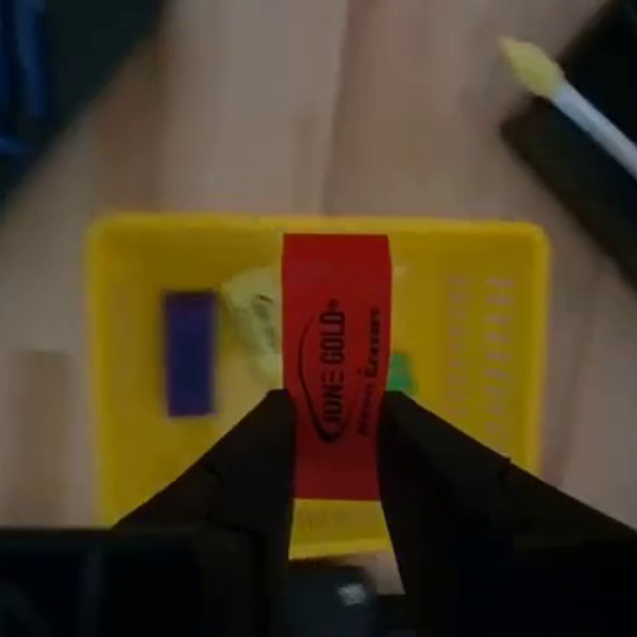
<question>What size is the red eraser near column 337, row 319 along its longest edge?</question>
<answer>4.8 centimeters</answer>
<question>What size is the blue eraser near column 191, row 351 along its longest edge?</question>
<answer>4.9 centimeters</answer>
<question>Any idea how wide the blue eraser near column 191, row 351 is?</question>
<answer>1.9 centimeters</answer>
<question>Figure out whether the blue eraser near column 191, row 351 or the red eraser near column 337, row 319 is nearer the camera.</question>
<answer>the red eraser</answer>
<question>How far is the blue eraser near column 191, row 351 located from the yellow bin near column 487, row 319?</question>
<answer>11.8 centimeters</answer>
<question>Edge to edge, how wide is the red eraser near column 337, row 319?</question>
<answer>1.8 centimeters</answer>
<question>What distance is the yellow bin from the camera at?</question>
<answer>22.8 centimeters</answer>
